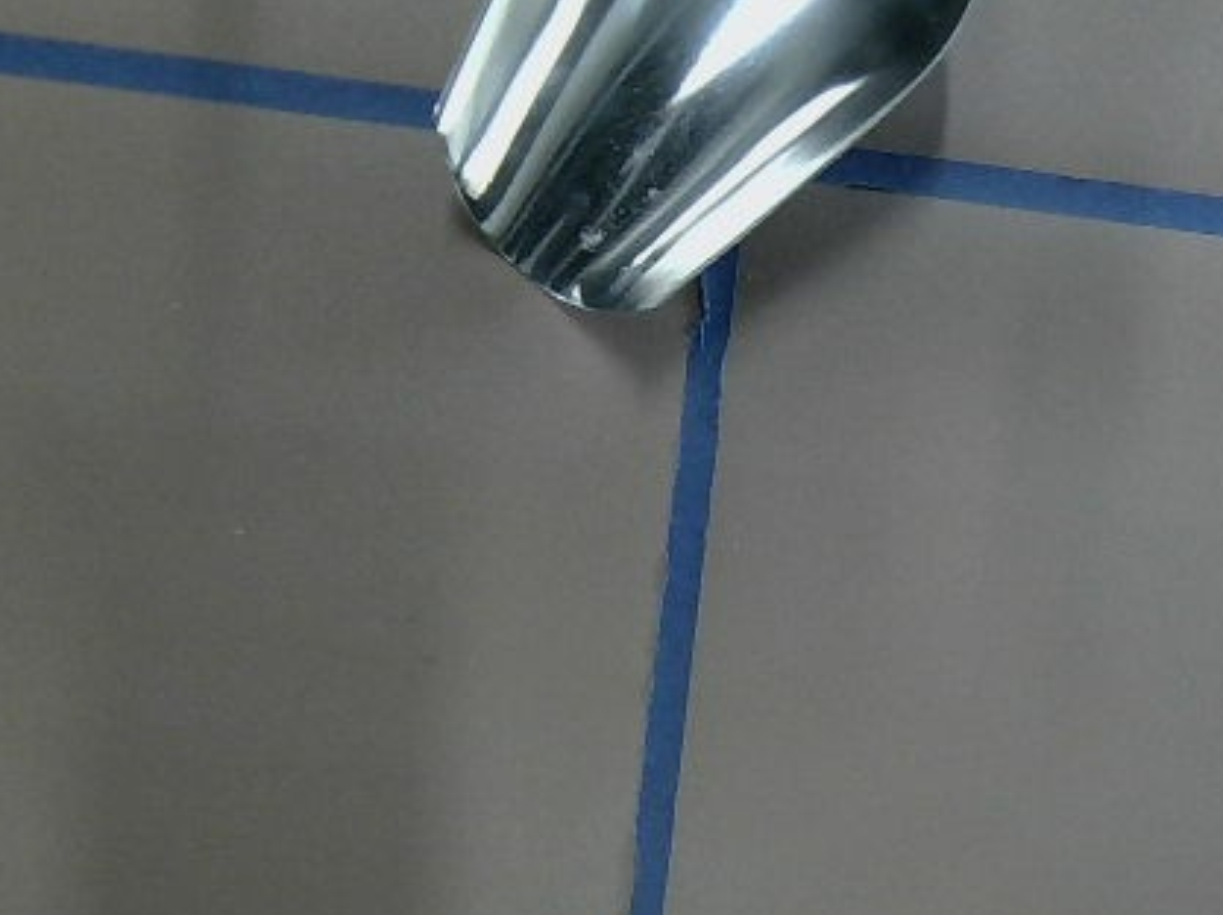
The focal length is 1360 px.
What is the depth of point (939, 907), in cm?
36.4
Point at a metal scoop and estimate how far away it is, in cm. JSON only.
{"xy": [693, 36], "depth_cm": 32.6}
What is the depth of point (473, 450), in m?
0.348
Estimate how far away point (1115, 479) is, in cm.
36.1
